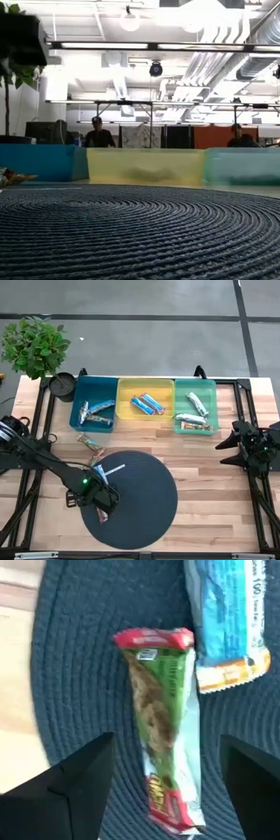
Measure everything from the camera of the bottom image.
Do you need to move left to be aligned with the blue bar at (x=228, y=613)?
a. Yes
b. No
b.
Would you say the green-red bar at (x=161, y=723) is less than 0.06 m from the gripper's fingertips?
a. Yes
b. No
a.
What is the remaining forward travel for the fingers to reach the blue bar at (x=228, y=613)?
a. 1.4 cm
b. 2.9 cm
b.
